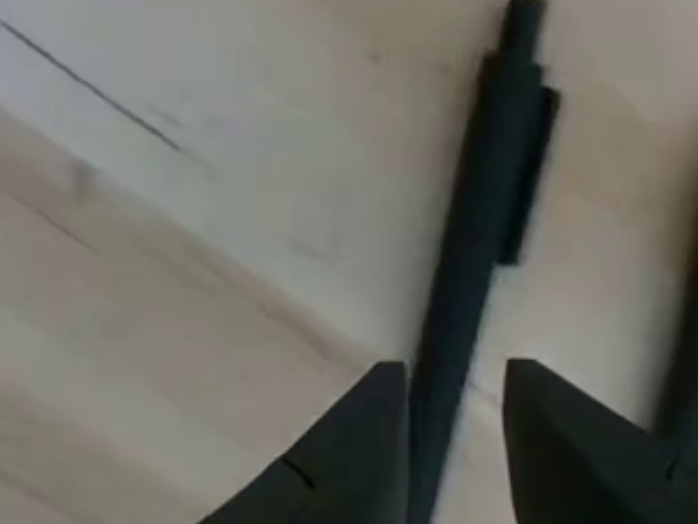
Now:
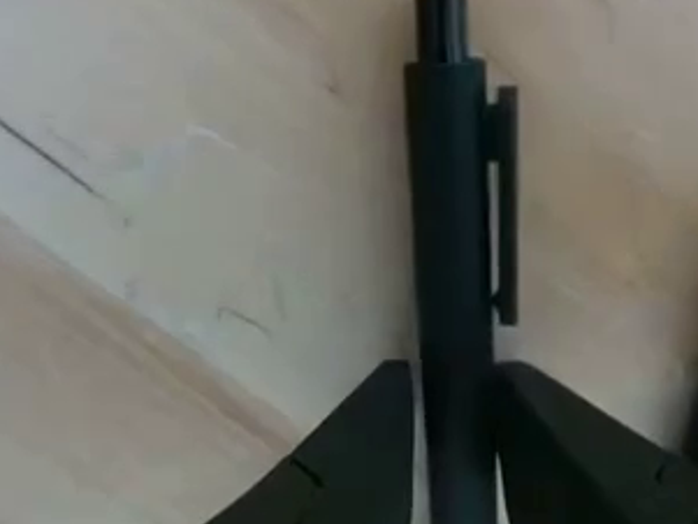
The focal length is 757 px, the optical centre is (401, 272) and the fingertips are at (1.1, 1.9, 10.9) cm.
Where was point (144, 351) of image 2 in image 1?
[224, 284]
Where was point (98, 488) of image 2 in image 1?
[189, 406]
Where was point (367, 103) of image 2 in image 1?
[405, 67]
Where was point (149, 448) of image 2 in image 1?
[231, 369]
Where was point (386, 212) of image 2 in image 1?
[420, 156]
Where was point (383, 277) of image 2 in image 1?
[419, 210]
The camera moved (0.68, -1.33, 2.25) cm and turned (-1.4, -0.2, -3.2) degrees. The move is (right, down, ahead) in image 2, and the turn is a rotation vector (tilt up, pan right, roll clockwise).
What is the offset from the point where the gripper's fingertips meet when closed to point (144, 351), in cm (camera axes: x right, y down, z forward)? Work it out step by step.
In image 1: (224, 284)
Lens distortion: small
With the camera's turn undone = (224, 284) rotated by (1.4, 0.2, 3.2) degrees = (227, 256)
Shift in y = 256 - 351 = -95 px
Pixels from centre = 256 - 272 = -16 px
Depth = (focal length * move down - pixels from centre * move ahead) / shift = (757 * (-1.33) - (-16) * 2.25) / (-95) = (-1006.81 - (-36)) / (-95) = -970.81 / (-95) = 10.2 cm
Right of the camera = (x - centre x) * depth / focal length = (144 - 401) * 10.2 / 757 = -3.5 cm
Down from the camera = (y - centre y) * depth / focal length = (351 - 272) * 10.2 / 757 = 1.1 cm
Offset = (right, down, depth) - fingertips = (-3.5, 1.1, 10.2) - (1.1, 1.9, 10.9) = (-4.6, -0.8, -0.7) cm
Is that point where the fingertips would close? maybe
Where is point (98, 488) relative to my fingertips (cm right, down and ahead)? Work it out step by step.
In image 1: (189, 406)
Lens distortion: small
With the camera's turn undone = (189, 406) rotated by (1.4, 0.2, 3.2) degrees = (186, 375)
Shift in y = 375 - 488 = -113 px
Pixels from centre = 375 - 272 = 103 px
Depth = (focal length * move down - pixels from centre * move ahead) / shift = (757 * (-1.33) - 103 * 2.25) / (-113) = (-1006.81 - 231.75) / (-113) = -1238.56 / (-113) = 11.0 cm
Right of the camera = (x - centre x) * depth / focal length = (98 - 401) * 11.0 / 757 = -4.4 cm
Down from the camera = (y - centre y) * depth / focal length = (488 - 272) * 11.0 / 757 = 3.1 cm
Offset = (right, down, depth) - fingertips = (-4.4, 3.1, 11.0) - (1.1, 1.9, 10.9) = (-5.5, 1.2, 0.1) cm
Is that point where the fingertips would close? no
